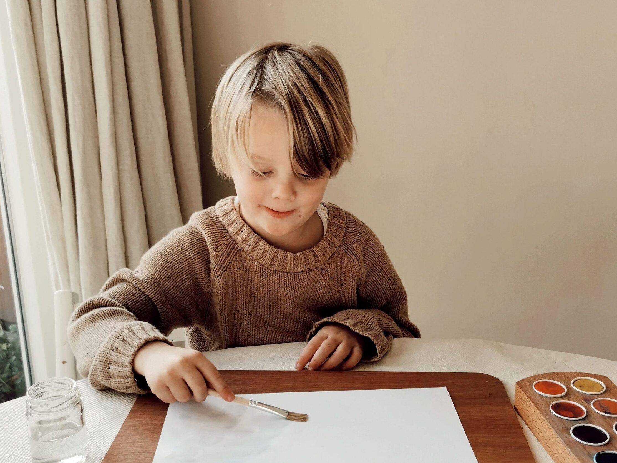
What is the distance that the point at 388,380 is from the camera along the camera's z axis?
28.0 inches

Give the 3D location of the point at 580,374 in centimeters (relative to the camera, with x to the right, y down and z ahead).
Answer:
(34, 18, 67)

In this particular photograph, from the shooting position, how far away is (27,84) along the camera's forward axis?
1.19 meters

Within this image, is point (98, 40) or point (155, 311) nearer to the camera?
point (155, 311)

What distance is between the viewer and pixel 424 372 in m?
0.73

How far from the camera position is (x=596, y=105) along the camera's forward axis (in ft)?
4.23

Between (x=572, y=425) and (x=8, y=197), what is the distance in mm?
1360

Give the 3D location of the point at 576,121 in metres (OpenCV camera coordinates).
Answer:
(0.65, -0.26, 1.31)

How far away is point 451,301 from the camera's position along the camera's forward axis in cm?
155

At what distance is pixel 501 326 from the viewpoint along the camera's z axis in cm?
153

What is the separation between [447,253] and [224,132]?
0.90 m

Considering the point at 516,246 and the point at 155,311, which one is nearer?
the point at 155,311

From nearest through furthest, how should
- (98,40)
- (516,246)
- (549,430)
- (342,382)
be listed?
(549,430), (342,382), (98,40), (516,246)

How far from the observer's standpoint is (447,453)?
1.86ft

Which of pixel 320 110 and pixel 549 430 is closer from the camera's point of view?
pixel 549 430

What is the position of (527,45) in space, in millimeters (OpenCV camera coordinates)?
(523, -444, 1306)

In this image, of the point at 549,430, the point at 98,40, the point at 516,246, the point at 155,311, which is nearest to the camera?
the point at 549,430

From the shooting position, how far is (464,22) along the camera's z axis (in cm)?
134

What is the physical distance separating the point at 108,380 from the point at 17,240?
92 centimetres

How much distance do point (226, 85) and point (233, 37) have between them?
29.8 inches

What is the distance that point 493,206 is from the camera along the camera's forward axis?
144 centimetres

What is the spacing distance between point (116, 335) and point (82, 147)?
66cm

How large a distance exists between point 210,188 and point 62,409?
1.15m
